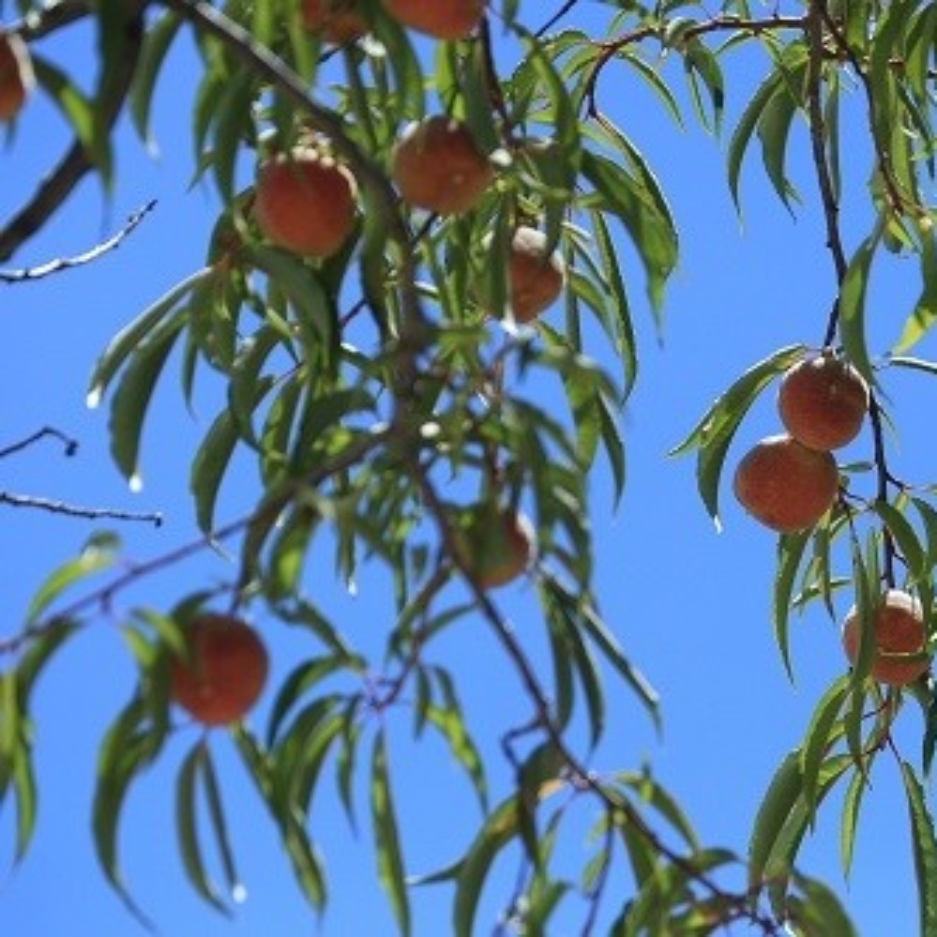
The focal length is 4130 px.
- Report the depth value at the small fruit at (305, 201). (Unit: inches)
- roughly 95.0 inches
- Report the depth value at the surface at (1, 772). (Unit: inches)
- roughly 82.0 inches
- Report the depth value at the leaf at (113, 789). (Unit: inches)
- roughly 84.4 inches
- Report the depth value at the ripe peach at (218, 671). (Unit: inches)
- roughly 82.9 inches
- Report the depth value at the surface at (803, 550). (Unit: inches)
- roughly 124.7 inches
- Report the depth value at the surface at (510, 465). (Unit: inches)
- roughly 84.8 inches
